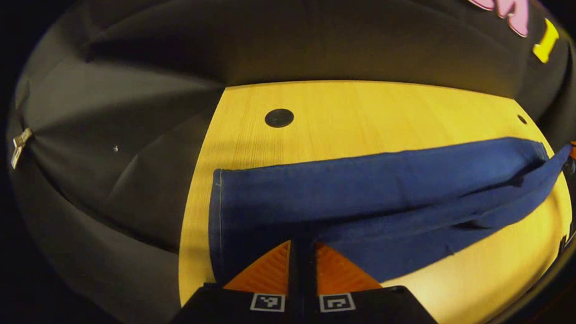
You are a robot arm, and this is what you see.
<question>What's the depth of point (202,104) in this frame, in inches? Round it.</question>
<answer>17 in.</answer>
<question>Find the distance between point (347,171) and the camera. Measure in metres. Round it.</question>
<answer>0.28 m.</answer>
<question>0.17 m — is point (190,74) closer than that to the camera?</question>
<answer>No</answer>
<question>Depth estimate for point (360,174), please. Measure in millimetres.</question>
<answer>273 mm from the camera.</answer>
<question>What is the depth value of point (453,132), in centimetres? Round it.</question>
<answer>The depth is 31 cm.</answer>
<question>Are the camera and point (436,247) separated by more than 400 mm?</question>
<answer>No</answer>
